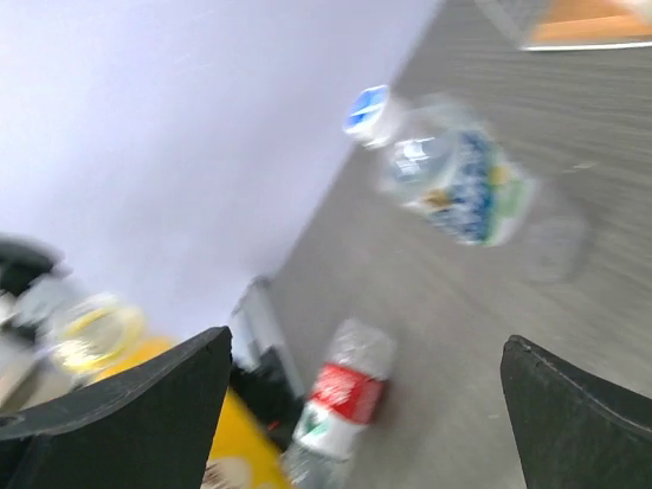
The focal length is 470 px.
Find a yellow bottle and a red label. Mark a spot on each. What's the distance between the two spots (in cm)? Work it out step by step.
Yellow bottle: at (101, 338), depth ≈ 17.6 cm
Red label: at (348, 391), depth ≈ 43.1 cm
Difference in the image plane ≈ 11.4 cm
Depth difference = 43.1 - 17.6 = 25.5 cm
Straight-line distance = sqrt(difference in the image plane^2 + depth difference^2) = sqrt(11.4^2 + 25.5^2) = 27.9 cm
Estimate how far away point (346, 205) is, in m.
0.684
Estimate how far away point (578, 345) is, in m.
0.325
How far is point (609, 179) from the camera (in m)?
0.354
